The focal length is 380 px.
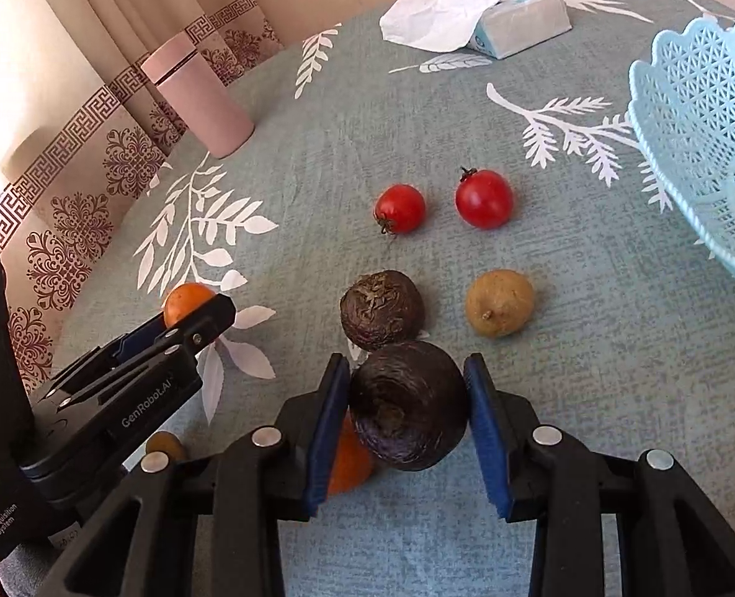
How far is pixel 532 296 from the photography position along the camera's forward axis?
141 millimetres

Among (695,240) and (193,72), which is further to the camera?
(193,72)

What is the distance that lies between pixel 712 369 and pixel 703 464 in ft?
0.121

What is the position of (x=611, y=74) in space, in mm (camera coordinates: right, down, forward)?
(175, -162, 200)

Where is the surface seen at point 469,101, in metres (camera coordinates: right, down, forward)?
(0.073, -0.145, 0.248)

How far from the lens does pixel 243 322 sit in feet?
0.772

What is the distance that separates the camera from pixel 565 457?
67mm

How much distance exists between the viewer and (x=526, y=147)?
20.2 centimetres

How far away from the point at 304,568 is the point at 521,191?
212 millimetres

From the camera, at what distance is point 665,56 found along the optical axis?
0.395 feet

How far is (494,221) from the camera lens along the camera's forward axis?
0.176 m

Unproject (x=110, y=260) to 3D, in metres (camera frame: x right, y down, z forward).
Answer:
(-0.319, -0.040, 0.393)

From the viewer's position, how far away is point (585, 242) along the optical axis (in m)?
0.154

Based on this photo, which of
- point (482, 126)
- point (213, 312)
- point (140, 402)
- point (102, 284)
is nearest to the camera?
point (140, 402)

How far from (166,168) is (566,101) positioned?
20.31 inches

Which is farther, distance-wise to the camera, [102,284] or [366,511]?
[102,284]

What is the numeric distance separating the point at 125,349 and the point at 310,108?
0.296m

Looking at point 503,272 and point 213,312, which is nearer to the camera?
point 503,272

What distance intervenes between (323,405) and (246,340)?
0.478 ft

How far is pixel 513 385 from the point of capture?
14.0 cm

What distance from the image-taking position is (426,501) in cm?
12.9

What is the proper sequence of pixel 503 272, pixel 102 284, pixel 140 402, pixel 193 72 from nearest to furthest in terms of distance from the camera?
pixel 140 402
pixel 503 272
pixel 193 72
pixel 102 284

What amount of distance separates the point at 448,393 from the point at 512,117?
200 mm
